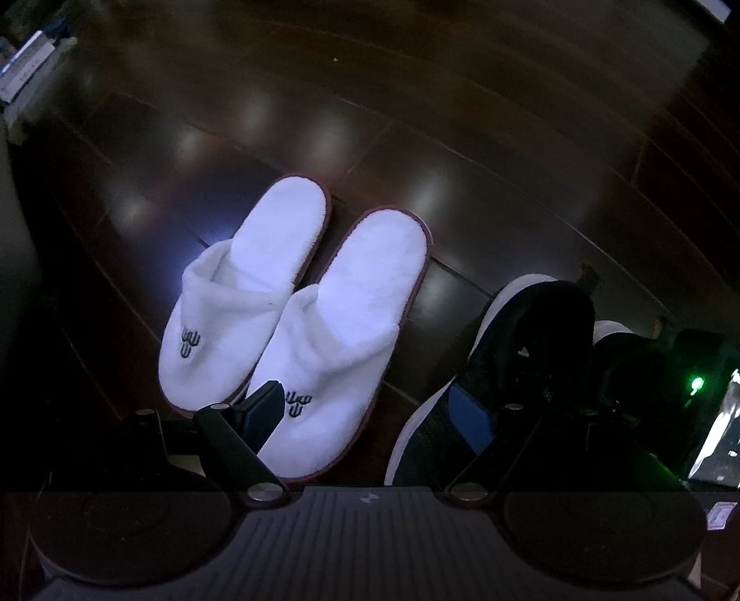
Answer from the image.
### How far are the dark floor @ column 416, row 116 and point column 539, row 202 from each other in centimeters?
About 16.4 cm apart.

### How far are point column 437, row 333 and point column 279, row 329 from each other in centimeters?
About 13.9 cm apart.

### How far are point column 258, row 294 and point column 491, row 56 from each other in centimeters?
About 42.7 cm apart.

### How far are point column 350, row 305 and point column 500, row 54 from each other in centimeters?
About 40.3 cm apart.

### Need depth of the dark floor @ column 416, row 116 from the camera. Measure in centimeters.
It's roughly 34.2 cm from the lens.

### Which one is closer to the lens, point column 500, row 54 or point column 258, row 294, in this image?
The closer one is point column 258, row 294.

### Which is the far one, point column 279, row 329 or point column 491, row 56?
Point column 491, row 56, by depth.

